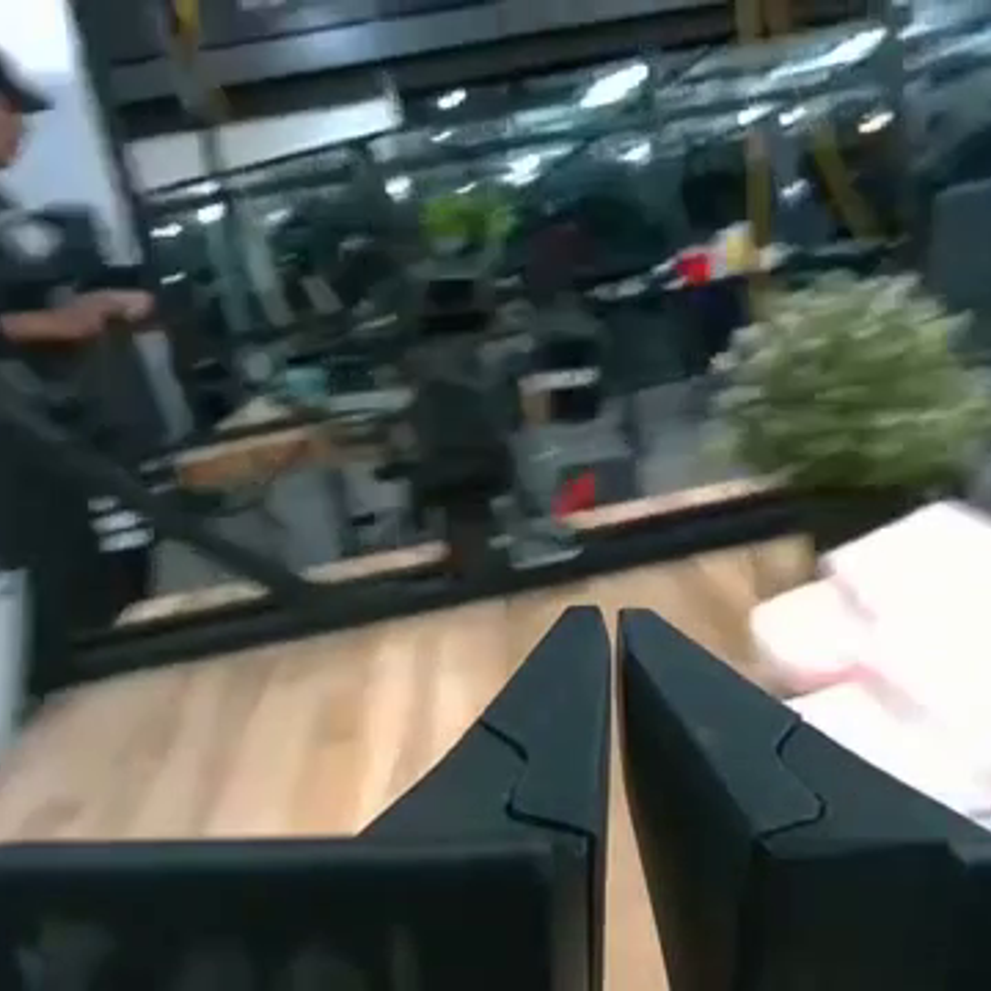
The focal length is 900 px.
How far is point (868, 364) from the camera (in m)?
0.586
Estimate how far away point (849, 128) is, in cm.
491.6
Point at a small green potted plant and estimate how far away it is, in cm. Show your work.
Location: (860, 414)
Endpoints: (776, 474), (951, 315)
Size in the image = sqrt((951 - 776)**2 + (474 - 315)**2) = 236 px
True size ~ 16.2 cm
Depth = focal length * true size / size in the image = 900 * 16.2 / 236 = 61.8 cm
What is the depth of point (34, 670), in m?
0.746
